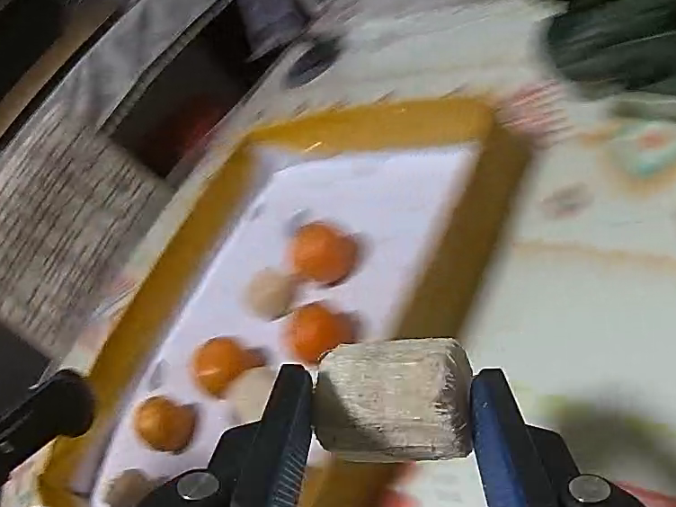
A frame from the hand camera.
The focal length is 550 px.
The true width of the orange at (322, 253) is 3.9 centimetres.
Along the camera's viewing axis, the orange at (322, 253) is 30.2 centimetres out.
